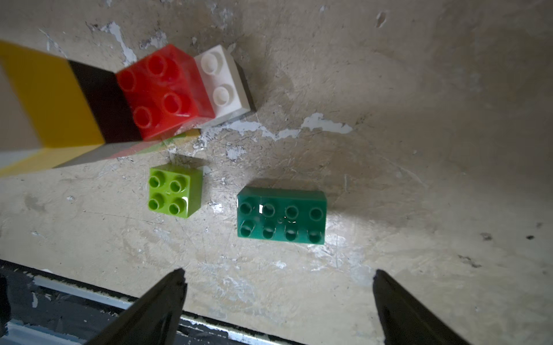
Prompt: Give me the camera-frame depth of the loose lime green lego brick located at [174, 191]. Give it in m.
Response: Its depth is about 0.14 m.

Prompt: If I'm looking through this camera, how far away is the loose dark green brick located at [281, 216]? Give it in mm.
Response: The loose dark green brick located at [281, 216] sits about 137 mm away.

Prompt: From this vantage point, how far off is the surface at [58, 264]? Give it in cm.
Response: The surface at [58, 264] sits about 20 cm away.

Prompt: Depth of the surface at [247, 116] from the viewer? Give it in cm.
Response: Estimated at 15 cm.

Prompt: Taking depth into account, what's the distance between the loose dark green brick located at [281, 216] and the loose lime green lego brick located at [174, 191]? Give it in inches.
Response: Best guess: 3 in.

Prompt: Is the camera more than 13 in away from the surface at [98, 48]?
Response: no

